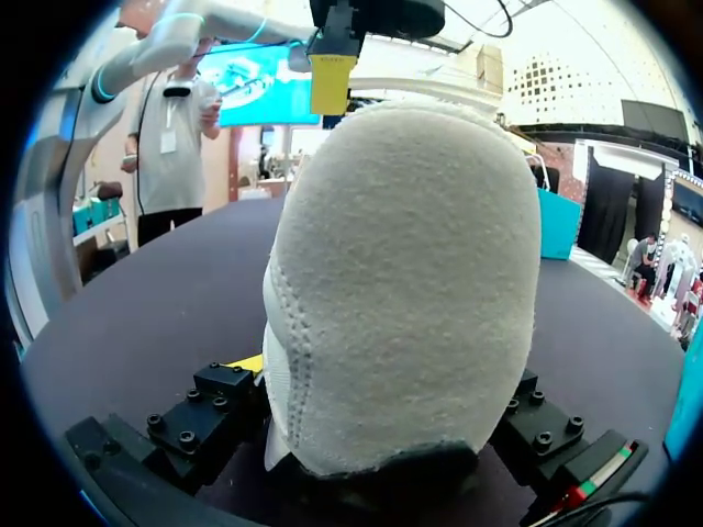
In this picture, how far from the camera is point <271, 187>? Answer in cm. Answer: 227.1 cm
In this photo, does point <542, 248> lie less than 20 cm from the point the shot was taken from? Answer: no
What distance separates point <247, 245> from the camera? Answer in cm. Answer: 31.9 cm
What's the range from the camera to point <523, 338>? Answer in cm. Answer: 4.6 cm
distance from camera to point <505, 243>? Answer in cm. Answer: 4.5 cm
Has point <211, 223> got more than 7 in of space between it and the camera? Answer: yes
